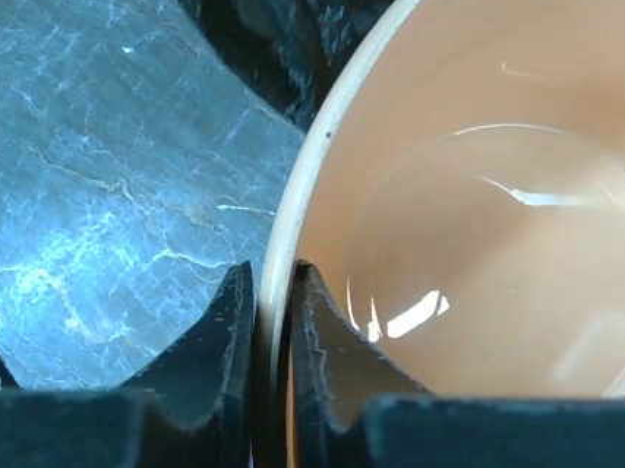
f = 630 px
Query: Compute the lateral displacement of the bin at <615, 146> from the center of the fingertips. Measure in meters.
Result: For the bin at <615, 146>: 0.103 meters to the right.
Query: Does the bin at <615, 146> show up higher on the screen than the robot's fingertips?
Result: Yes.
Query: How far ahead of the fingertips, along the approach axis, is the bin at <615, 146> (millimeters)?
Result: That'd be 54 millimeters.
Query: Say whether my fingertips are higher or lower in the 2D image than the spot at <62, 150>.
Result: The fingertips are lower in the 2D image.
